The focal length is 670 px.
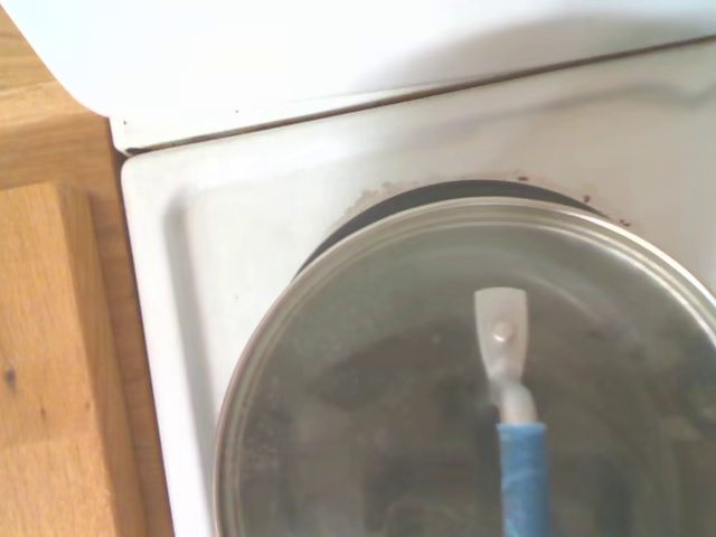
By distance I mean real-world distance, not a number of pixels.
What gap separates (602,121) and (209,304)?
0.19 meters

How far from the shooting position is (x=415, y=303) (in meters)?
0.20

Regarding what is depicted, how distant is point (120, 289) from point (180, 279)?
28 mm

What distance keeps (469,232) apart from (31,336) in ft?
0.65

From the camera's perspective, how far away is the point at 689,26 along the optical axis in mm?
285

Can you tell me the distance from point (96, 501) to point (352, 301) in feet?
0.52

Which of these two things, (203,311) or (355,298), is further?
(203,311)

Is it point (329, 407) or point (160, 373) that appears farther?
point (160, 373)

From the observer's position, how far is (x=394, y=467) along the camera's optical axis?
0.669ft

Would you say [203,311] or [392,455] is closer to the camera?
[392,455]

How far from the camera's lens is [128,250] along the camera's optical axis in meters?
0.30

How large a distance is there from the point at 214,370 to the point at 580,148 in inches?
7.45

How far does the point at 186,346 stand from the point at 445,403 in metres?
0.14

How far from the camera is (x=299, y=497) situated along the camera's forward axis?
0.20m

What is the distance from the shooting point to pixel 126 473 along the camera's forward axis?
11.56 inches

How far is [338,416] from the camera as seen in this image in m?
0.21

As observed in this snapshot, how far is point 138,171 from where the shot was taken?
303mm

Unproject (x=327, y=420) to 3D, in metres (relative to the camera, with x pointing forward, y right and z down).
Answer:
(0.206, -0.012, 0.045)

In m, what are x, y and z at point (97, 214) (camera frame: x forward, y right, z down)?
(0.305, -0.122, -0.026)

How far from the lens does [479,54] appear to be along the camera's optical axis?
283 mm

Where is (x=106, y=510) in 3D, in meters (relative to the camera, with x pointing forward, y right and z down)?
(0.281, -0.108, 0.099)
